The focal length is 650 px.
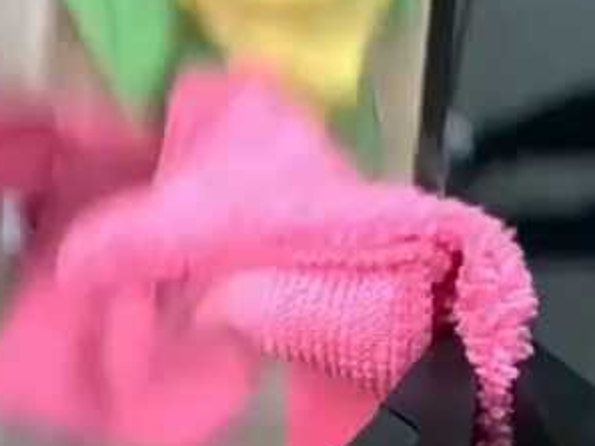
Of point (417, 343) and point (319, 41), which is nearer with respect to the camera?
point (417, 343)

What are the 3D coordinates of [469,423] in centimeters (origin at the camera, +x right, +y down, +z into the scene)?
(1.9, 2.2, 6.8)

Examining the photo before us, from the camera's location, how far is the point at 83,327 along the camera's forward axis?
32.6 cm

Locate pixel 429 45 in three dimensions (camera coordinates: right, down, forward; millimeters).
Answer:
(96, -129, 465)

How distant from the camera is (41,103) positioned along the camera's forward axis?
36.0cm

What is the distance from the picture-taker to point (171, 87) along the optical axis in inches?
14.74

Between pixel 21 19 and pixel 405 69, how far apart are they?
23.2 centimetres

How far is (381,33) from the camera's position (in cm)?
44.7

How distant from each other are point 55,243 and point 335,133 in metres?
0.178

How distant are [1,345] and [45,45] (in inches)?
5.96

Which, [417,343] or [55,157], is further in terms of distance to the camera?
[55,157]

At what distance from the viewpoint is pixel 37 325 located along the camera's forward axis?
0.333 meters

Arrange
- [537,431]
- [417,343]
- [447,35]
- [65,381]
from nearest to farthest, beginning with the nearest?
[537,431], [417,343], [65,381], [447,35]

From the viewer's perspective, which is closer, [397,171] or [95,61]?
[95,61]

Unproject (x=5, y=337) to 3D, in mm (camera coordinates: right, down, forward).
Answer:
(-137, 55, 341)

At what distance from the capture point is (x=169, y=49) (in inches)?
14.58

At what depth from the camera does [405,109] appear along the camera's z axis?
452 millimetres

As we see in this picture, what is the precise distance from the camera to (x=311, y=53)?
0.396 metres

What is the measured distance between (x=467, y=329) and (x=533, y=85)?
156.1cm

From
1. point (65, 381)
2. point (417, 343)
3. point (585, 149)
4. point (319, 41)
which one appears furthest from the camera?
point (585, 149)

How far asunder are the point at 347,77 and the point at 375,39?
0.059m

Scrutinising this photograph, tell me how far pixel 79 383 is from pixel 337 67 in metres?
0.224

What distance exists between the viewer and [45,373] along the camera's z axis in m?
0.325
